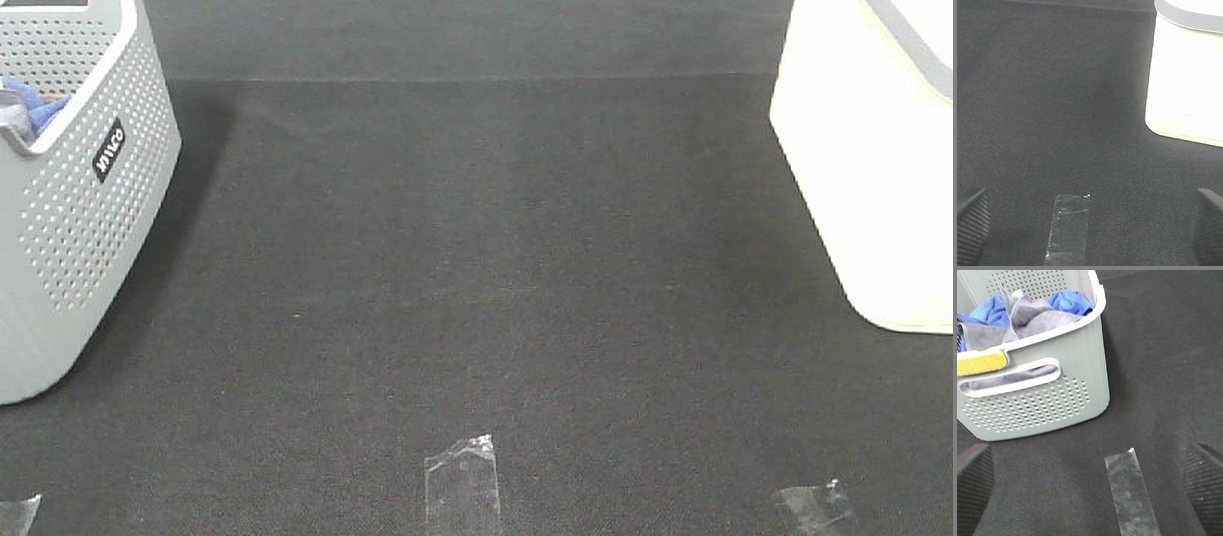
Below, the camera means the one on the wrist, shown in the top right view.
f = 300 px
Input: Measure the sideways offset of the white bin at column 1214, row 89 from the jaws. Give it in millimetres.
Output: 151 mm to the right to line up with the white bin at column 1214, row 89.
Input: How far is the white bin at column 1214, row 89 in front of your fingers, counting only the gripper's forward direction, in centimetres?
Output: The white bin at column 1214, row 89 is 24.1 cm ahead.
